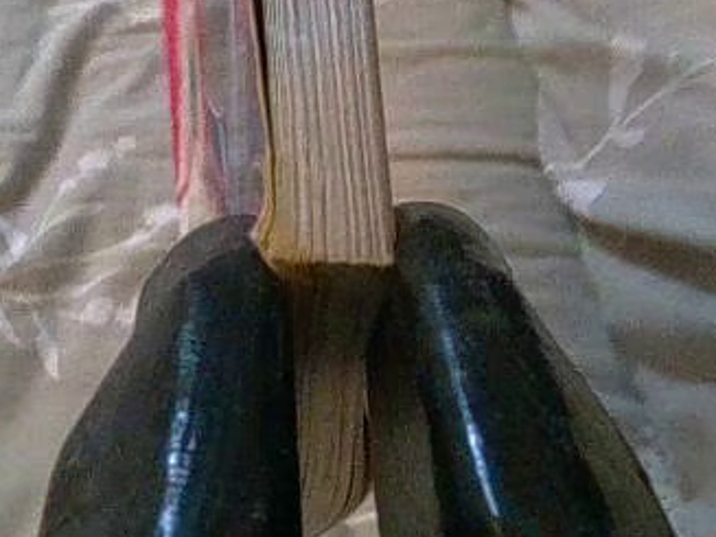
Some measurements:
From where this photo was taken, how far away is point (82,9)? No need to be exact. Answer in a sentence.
Seen from the camera, point (82,9) lies at a depth of 18 inches.
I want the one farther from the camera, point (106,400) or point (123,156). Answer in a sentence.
As for point (106,400) and point (123,156), the farther away is point (123,156).
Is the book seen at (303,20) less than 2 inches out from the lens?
no
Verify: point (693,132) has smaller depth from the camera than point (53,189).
yes
